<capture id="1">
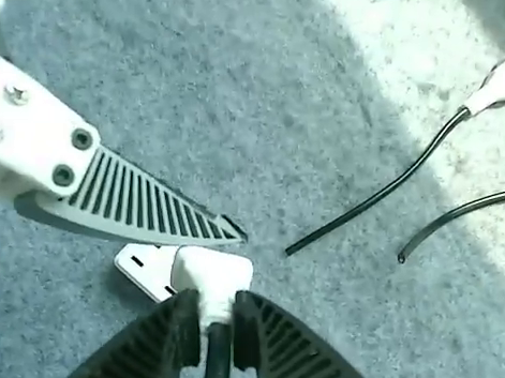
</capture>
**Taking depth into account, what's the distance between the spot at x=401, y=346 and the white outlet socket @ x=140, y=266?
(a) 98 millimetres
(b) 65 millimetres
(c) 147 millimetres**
c

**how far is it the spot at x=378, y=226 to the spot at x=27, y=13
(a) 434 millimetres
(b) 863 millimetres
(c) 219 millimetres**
c

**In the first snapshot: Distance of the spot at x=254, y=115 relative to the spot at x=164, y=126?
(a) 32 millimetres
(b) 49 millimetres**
b

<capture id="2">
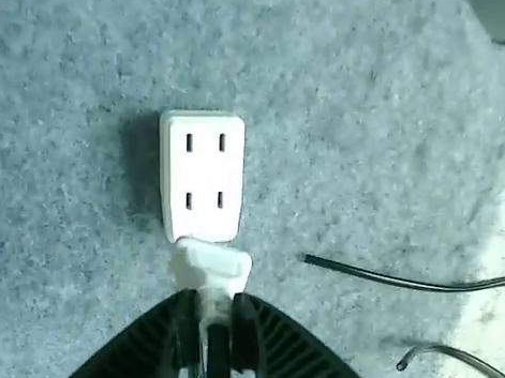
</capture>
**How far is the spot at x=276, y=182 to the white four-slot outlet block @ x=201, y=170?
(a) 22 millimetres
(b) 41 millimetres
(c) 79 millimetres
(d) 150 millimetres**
b

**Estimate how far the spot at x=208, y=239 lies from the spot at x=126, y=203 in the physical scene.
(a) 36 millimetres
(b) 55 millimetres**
a

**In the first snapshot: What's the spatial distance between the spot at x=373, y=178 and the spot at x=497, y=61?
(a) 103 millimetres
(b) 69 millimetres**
a

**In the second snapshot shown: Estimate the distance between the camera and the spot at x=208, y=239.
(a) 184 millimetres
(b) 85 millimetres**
a

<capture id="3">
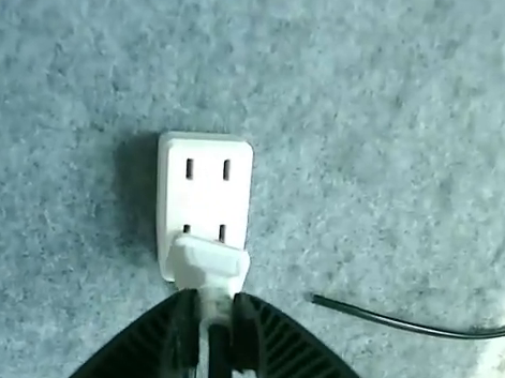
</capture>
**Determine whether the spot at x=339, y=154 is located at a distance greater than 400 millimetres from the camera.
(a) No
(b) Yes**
a

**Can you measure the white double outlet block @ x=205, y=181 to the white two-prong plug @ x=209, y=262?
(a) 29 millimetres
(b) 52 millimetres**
a

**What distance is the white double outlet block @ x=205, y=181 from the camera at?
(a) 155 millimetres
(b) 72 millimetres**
a

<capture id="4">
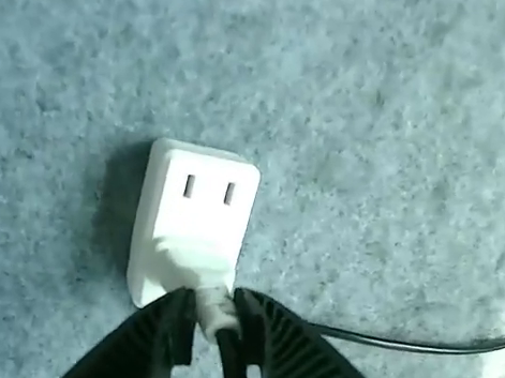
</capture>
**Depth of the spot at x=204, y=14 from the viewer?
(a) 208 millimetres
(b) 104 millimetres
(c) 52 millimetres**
b

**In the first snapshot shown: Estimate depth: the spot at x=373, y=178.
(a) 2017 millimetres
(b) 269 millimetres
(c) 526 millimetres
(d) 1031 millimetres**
b

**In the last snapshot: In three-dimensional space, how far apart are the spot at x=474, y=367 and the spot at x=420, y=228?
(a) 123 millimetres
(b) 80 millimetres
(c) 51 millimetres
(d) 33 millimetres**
c

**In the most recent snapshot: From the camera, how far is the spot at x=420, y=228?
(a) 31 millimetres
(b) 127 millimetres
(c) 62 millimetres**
b

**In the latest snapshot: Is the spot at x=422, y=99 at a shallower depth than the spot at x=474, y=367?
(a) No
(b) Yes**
b

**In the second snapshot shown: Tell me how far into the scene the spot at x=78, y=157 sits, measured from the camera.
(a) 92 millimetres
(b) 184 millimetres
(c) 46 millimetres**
b

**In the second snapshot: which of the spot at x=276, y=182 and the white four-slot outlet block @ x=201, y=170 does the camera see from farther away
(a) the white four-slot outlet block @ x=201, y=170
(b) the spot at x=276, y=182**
b

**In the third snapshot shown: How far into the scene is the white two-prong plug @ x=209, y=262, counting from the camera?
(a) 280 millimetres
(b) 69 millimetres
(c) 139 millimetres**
c

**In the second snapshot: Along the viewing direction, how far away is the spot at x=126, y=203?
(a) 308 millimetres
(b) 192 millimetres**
b

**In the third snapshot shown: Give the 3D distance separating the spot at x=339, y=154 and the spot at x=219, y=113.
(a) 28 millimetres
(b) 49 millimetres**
b

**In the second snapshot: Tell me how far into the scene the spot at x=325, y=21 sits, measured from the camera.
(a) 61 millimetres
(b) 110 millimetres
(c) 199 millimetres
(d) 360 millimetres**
c

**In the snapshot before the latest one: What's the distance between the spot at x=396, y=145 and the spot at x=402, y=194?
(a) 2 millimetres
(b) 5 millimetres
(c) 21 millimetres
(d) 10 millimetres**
c

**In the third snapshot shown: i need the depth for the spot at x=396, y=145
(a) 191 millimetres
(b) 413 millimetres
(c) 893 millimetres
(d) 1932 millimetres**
a

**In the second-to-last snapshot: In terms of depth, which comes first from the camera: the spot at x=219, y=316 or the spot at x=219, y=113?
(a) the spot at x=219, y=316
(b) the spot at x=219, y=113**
a

